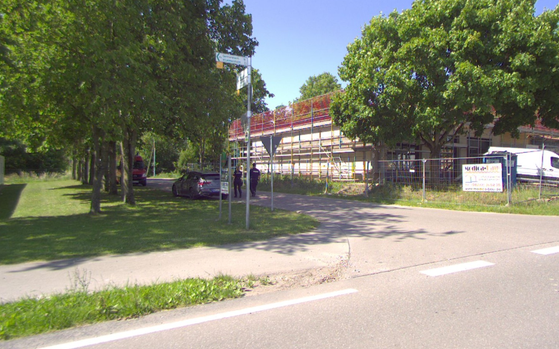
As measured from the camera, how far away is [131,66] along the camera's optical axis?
36.1 feet

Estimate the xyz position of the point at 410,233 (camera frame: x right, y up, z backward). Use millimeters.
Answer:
(2952, -1277, -8526)

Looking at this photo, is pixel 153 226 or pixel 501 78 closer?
pixel 153 226

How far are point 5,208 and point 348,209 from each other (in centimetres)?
1354

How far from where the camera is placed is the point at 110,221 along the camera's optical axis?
1125 cm

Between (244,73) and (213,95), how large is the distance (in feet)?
19.6

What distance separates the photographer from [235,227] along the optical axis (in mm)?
9239

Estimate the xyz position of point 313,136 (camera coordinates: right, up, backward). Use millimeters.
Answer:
(2847, 3053, -31741)

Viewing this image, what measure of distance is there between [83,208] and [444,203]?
13.9 metres

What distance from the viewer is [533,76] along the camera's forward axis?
50.0 ft

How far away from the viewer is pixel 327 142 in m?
29.3

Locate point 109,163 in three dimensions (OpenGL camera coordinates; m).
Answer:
(-9.58, 0.62, -21.80)

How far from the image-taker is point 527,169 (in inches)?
995

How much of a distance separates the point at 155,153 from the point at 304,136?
45.0 metres

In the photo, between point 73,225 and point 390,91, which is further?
point 390,91

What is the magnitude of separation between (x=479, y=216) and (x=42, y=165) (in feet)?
192

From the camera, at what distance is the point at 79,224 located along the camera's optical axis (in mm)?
10579

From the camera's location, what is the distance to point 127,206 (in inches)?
586

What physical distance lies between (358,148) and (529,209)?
12439mm

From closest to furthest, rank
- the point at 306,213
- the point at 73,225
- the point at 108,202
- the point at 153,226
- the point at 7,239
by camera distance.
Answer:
1. the point at 7,239
2. the point at 153,226
3. the point at 73,225
4. the point at 306,213
5. the point at 108,202

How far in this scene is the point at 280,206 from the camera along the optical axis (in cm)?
1393

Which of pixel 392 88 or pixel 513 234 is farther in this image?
pixel 392 88

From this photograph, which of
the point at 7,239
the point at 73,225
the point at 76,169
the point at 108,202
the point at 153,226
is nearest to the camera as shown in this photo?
the point at 7,239
